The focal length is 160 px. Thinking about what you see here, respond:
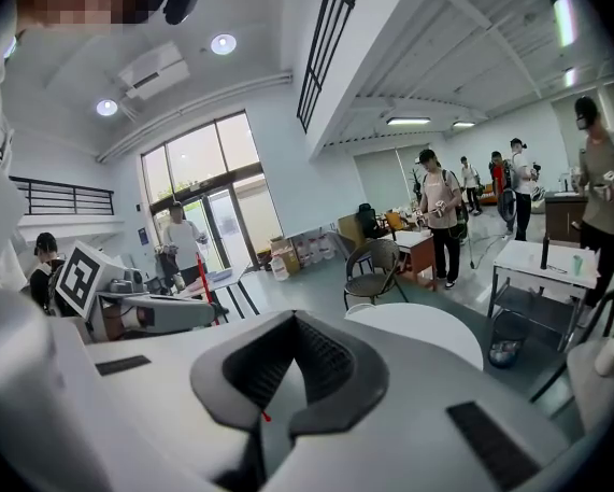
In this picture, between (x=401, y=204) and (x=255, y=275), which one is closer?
(x=255, y=275)

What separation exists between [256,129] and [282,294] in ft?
13.525

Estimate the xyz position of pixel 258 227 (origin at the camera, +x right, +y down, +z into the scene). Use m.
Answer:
(-1.323, -0.494, 4.305)

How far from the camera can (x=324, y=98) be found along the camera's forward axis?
6.508 ft

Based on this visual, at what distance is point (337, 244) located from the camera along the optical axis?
199.2 cm

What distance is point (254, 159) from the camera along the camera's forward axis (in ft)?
12.917

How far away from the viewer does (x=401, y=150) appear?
4.381 m

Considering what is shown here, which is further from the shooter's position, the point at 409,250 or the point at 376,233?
the point at 376,233

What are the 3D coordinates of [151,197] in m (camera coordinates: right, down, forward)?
(-4.585, -1.358, 3.481)

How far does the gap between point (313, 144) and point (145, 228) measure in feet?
15.854

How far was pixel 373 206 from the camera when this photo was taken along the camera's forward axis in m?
4.514

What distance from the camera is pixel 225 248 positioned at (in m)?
4.197

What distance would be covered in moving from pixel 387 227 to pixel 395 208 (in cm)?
120.5

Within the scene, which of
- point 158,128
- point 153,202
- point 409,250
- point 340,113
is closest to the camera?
point 409,250

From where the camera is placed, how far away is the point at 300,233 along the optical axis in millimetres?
3770

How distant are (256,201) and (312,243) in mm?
1976

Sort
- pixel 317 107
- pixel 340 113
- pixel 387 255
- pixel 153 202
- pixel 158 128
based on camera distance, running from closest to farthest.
pixel 387 255, pixel 340 113, pixel 317 107, pixel 158 128, pixel 153 202

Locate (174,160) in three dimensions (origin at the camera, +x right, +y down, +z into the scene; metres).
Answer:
(-3.820, -2.419, 3.496)

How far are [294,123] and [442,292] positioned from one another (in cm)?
486.2

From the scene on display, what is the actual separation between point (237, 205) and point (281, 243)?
1.735 metres

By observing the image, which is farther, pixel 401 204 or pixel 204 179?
pixel 401 204

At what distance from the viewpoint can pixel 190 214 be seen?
3884mm

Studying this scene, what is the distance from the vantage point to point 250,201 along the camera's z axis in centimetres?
417.9
